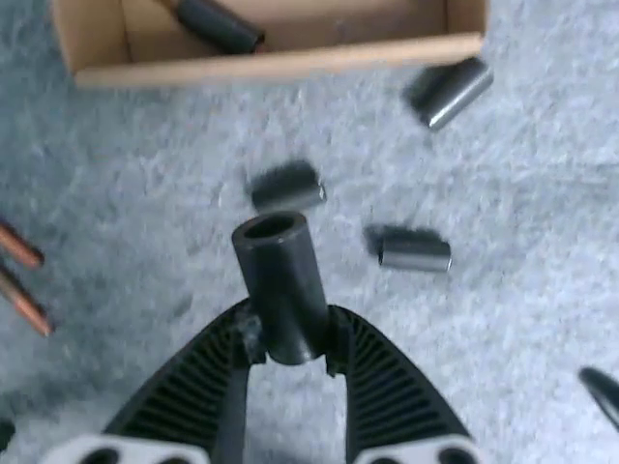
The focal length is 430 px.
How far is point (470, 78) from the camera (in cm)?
19.5
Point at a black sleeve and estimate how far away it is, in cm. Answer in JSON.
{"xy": [281, 285], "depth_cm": 10.5}
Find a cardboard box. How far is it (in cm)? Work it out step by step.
Position in the image: (272, 60)
Opposite edges: (60, 43), (482, 43)
Span in pixels = 482 - 60 = 422 px
Actual span ~ 15.2 cm
Depth = focal length * actual span / span in pixels = 430 * 15.2 / 422 = 15.5 cm
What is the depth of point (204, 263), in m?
0.24
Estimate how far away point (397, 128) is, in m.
0.22
